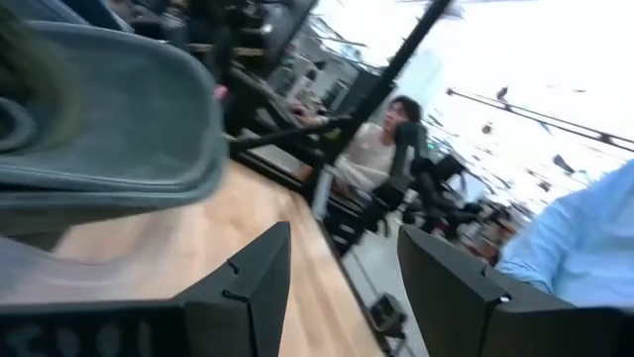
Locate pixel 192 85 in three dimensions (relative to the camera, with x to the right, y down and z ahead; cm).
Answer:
(-7.0, -5.3, 17.5)

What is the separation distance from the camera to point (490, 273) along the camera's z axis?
0.072m

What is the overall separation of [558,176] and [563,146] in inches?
9.83

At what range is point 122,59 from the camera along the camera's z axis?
7.25 inches

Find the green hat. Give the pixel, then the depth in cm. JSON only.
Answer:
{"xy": [28, 77], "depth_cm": 16.2}

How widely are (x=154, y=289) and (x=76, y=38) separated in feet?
0.635

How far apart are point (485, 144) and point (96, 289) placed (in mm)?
3223

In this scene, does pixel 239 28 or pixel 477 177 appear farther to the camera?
pixel 477 177

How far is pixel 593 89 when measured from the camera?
8.256 ft

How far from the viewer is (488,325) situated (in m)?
0.060

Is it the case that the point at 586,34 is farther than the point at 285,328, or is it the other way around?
the point at 586,34

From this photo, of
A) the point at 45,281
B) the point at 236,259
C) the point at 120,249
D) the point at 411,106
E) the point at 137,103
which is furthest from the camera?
the point at 411,106

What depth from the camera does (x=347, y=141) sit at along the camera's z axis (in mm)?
779

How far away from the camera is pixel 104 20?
337mm

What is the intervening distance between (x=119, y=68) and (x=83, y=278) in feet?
0.525

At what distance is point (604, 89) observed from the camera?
247.4 centimetres

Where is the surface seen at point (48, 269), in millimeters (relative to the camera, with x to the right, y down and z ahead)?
(-194, 63, 227)

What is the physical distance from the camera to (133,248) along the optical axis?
28.8cm
